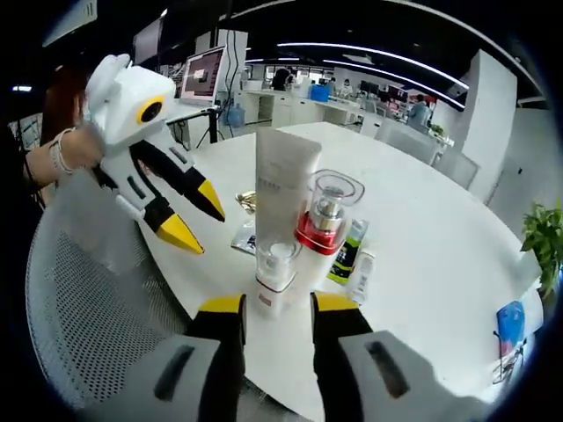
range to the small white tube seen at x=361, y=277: 21cm
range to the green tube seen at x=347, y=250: 28cm
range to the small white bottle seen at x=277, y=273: 13cm
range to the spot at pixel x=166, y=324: 17cm
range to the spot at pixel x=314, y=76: 452cm
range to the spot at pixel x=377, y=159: 66cm
